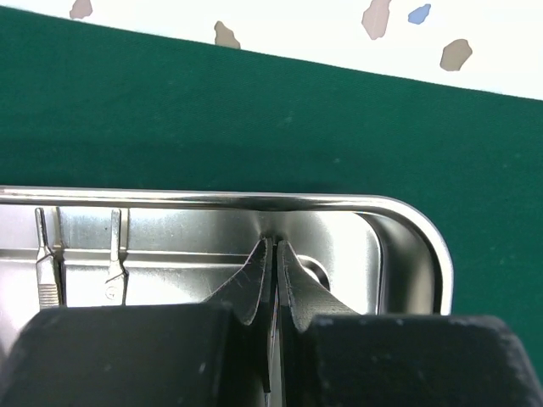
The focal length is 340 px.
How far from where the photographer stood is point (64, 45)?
14.1cm

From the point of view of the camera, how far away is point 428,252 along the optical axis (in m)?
0.13

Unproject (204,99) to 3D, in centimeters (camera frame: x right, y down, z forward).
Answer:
(-3.2, -4.8, 14.5)

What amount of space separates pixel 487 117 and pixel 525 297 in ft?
0.29

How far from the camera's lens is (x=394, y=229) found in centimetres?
14.2

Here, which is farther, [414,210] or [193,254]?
[193,254]

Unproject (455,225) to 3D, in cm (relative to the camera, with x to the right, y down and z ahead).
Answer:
(8.2, 0.8, 15.4)

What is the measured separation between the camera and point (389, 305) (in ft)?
0.50

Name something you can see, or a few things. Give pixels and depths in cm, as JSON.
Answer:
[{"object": "shiny rectangular steel tray", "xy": [211, 201], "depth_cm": 13.7}]

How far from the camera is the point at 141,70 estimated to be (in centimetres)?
14.3

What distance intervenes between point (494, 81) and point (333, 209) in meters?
0.10

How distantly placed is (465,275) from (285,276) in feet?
0.34

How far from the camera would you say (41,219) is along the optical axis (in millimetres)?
146

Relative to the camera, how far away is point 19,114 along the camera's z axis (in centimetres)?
14.3

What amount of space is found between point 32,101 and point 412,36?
169 mm

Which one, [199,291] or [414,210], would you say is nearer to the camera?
[414,210]

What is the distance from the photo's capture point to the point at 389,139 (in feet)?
0.49

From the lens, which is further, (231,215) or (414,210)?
(231,215)
